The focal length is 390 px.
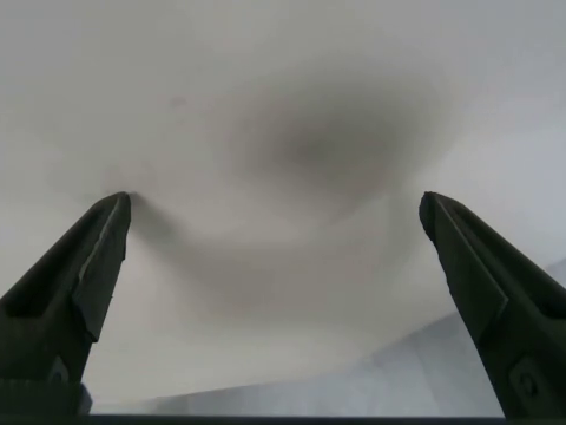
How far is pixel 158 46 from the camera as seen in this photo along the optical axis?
10.9 centimetres

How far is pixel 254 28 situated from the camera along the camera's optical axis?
114mm

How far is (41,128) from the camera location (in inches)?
4.30

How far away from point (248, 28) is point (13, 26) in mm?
64

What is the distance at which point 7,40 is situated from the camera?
0.098 m

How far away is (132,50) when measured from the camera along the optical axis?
0.108 m

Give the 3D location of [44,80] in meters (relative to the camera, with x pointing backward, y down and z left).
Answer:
(-0.106, -0.039, 0.070)

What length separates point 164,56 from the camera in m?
0.111

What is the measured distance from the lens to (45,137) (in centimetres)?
11.0

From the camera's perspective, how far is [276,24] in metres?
0.115

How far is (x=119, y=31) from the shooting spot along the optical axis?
10.5 centimetres

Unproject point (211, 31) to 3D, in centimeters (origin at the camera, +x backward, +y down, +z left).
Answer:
(-11.1, -5.3, 2.1)

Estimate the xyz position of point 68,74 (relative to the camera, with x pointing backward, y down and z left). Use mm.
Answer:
(-107, -40, 63)
